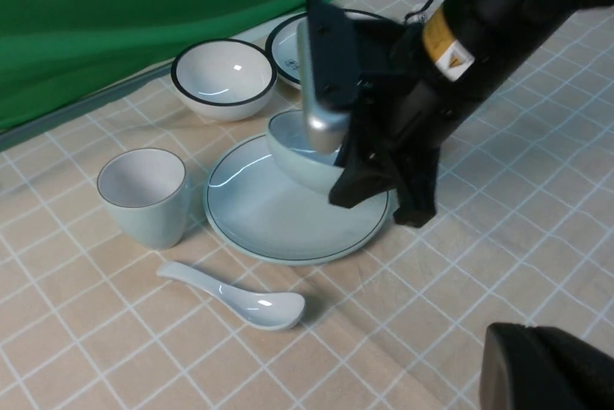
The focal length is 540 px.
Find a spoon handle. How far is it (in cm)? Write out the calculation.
Position in the image: (172, 270)
Endpoints: (160, 266), (226, 291)
Size in the image = sqrt((226 - 160)^2 + (291 - 266)^2) = 71 px
Actual size ≈ 6.4 cm
Distance = focal length * actual size / size in the image = 540 * 6.4 / 71 = 48.7 cm
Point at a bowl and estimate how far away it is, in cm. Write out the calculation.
Position in the image: (222, 69)
Endpoints: (172, 80), (276, 80)
Size in the image = 276 - 172 = 104 px
Actual size ≈ 10.9 cm
Distance = focal length * actual size / size in the image = 540 * 10.9 / 104 = 56.6 cm
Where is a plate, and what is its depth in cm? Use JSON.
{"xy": [273, 218], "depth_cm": 51.2}
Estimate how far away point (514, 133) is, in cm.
61.2
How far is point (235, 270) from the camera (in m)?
0.480
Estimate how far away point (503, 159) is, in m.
0.583
